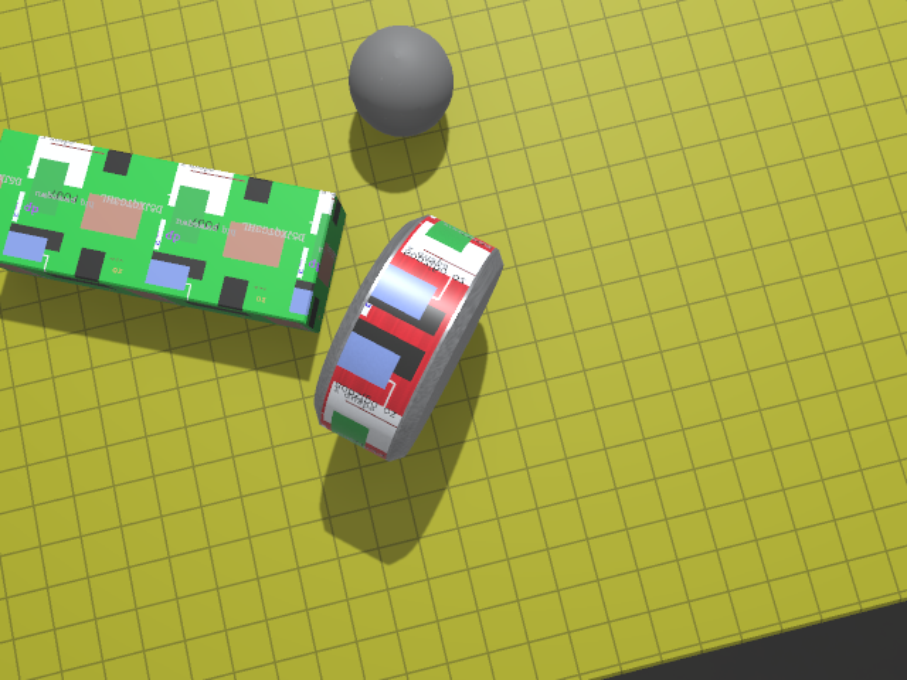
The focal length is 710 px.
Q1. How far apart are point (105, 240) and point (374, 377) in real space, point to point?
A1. 13 centimetres

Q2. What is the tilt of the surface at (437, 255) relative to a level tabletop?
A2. 35 deg

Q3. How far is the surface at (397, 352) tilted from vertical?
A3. 76 deg

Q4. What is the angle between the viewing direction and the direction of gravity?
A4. 7 deg

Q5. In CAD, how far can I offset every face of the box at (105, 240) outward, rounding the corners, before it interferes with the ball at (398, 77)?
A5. 3 centimetres

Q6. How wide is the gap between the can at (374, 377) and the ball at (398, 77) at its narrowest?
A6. 5 centimetres

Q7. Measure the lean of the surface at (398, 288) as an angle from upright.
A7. 78 deg

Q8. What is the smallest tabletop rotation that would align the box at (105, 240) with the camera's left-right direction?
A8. 11 deg

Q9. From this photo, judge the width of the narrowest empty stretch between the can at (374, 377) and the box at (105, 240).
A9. 2 centimetres

